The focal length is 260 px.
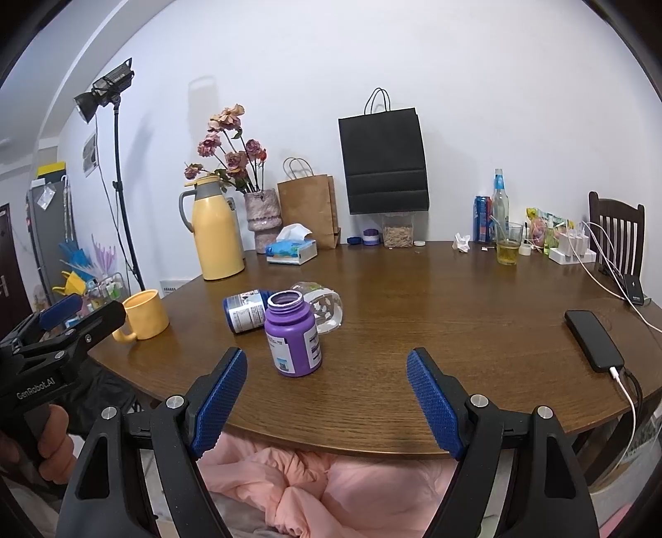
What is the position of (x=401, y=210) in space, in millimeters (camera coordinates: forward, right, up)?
(723, 223, 209)

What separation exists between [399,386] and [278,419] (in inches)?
5.58

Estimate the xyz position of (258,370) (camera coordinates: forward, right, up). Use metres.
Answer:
(0.324, -0.093, -0.123)

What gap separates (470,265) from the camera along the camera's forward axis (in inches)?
23.14

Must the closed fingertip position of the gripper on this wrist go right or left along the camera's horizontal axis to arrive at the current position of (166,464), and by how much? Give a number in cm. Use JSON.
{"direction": "left", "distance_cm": 4.4}

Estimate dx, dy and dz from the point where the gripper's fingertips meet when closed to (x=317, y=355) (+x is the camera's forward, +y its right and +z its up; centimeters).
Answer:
(18.2, -1.2, -5.8)

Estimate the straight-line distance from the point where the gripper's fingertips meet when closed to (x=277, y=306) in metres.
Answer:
0.160

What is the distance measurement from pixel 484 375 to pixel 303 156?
0.886m

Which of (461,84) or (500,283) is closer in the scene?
(500,283)

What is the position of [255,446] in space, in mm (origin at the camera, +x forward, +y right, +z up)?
(307, -105, -246)

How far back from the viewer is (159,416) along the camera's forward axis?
0.202 feet

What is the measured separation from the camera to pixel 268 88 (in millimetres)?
781

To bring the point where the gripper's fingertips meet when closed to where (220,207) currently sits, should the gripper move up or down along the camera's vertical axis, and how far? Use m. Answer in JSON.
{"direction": "up", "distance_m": 0.247}

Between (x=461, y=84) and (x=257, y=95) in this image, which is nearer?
(x=461, y=84)

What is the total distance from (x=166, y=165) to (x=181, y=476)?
4.690 feet

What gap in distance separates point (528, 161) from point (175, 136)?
1551 mm

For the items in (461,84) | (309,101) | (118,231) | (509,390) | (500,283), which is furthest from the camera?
(118,231)

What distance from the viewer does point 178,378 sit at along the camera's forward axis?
31.0 cm

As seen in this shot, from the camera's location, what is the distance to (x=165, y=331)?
1.462 feet

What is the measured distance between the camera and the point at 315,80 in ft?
2.396

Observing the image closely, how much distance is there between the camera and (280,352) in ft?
0.957

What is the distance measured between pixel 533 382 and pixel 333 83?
1.005 meters

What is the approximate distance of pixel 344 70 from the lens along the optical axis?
2.260 ft

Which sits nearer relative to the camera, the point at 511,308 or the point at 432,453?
the point at 432,453

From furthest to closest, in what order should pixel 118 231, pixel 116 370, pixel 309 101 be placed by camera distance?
pixel 118 231, pixel 309 101, pixel 116 370

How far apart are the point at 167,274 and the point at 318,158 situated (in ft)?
3.594

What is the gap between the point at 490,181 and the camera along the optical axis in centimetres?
70.9
